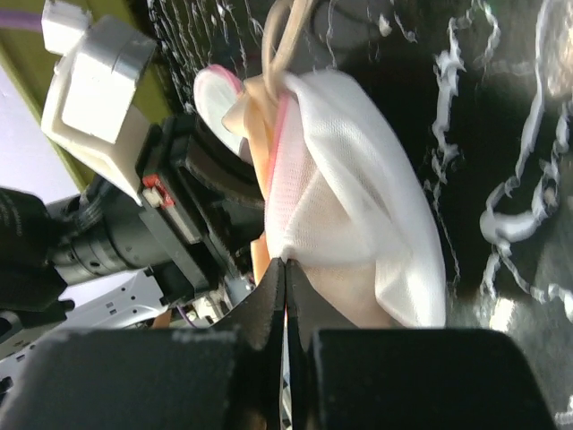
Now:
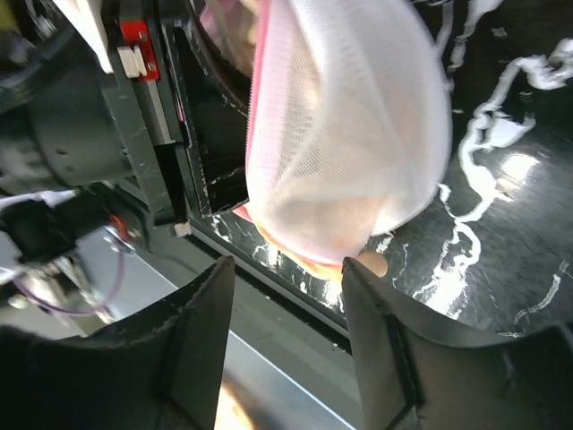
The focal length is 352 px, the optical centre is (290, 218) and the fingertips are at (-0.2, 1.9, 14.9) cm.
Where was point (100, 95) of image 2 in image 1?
[139, 215]
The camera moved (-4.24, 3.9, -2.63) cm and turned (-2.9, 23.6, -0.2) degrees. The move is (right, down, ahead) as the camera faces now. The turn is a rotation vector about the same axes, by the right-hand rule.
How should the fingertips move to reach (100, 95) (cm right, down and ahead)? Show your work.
Match in image 1: (139, 215)
Lens distortion: small
Corrected for the turn = (139, 215) rotated by (2.9, -23.6, 0.2) degrees = (-86, 192)
Disparity in x = -86 - 100 = -186 px
Pixels from centre = -86 - 290 = -376 px
Depth = (focal length · move right - pixels from centre · move ahead) / disparity = (352 · (-4.24) - (-376) · (-2.63)) / (-186) = (-1492.48 - 988.88) / (-186) = -2481.36 / (-186) = 13.3 cm
Right of the camera = (x - centre x) · depth / focal length = (100 - 290) · 13.3 / 352 = -7.2 cm
Down from the camera = (y - centre y) · depth / focal length = (95 - 218) · 13.3 / 352 = -4.6 cm
Offset = (right, down, depth) - fingertips = (-7.2, -4.6, 13.3) - (-0.2, 1.9, 14.9) = (-7.0, -6.5, -1.6) cm
Between the fingers? no
